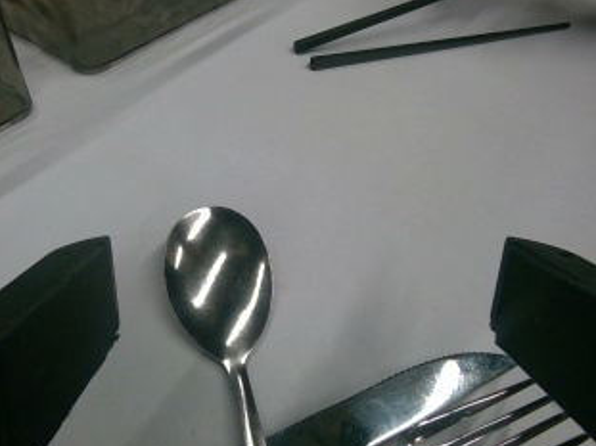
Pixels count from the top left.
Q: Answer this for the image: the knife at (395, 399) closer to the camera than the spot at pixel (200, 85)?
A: Yes.
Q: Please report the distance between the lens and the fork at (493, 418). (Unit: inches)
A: The fork at (493, 418) sits about 5.2 in away.
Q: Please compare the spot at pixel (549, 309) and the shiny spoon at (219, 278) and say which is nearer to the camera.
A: The spot at pixel (549, 309), I think.
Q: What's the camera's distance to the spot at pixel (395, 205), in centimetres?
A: About 18.5 cm from the camera.
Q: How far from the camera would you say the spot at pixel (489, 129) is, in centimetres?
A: Approximately 23.7 cm.
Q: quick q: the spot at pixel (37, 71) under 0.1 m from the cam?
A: No.
